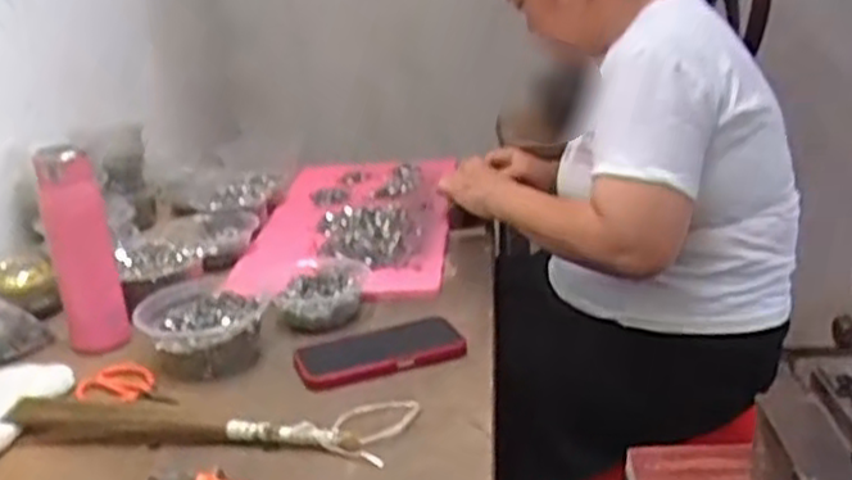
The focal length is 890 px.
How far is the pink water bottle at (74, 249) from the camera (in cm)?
94.9
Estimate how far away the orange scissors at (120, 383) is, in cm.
87.6
